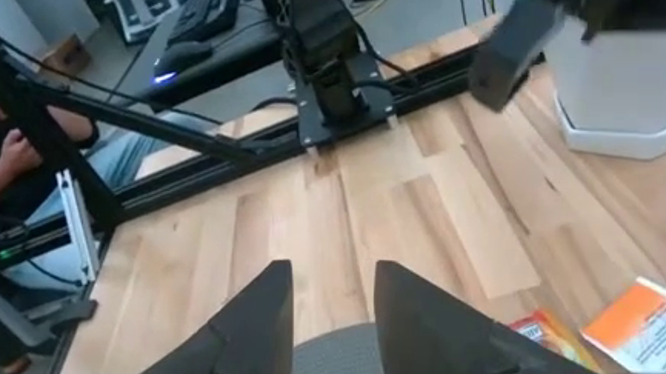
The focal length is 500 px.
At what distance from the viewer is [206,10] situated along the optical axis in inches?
41.58

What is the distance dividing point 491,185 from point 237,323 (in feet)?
1.460

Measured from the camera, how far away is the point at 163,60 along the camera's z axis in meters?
0.915

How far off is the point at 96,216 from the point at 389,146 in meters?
0.412

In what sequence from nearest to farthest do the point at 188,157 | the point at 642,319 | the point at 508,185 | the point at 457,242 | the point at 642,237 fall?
the point at 642,319 → the point at 642,237 → the point at 457,242 → the point at 508,185 → the point at 188,157

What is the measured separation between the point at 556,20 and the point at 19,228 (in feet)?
2.642

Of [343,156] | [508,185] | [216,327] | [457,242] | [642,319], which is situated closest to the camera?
[216,327]

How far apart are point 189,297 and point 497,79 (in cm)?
39.9

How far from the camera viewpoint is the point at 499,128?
0.547m

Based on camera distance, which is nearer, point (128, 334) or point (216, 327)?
point (216, 327)

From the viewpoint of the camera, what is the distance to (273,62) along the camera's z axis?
894 mm

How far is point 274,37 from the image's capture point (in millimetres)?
872

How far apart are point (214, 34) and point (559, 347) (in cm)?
86.2

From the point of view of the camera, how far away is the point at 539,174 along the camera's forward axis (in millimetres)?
473

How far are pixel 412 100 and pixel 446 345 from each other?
58.4cm

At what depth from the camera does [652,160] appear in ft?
1.442

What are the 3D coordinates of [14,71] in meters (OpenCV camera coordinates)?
(-0.374, -0.136, 0.554)

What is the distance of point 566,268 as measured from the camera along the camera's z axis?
0.387 metres

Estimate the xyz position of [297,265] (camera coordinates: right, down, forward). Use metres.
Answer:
(-0.036, 0.078, 0.493)

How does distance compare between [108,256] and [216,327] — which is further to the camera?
[108,256]

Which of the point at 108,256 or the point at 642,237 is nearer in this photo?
the point at 642,237

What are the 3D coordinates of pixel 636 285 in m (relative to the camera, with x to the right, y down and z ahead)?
(0.204, 0.067, 0.353)

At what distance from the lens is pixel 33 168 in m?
1.305
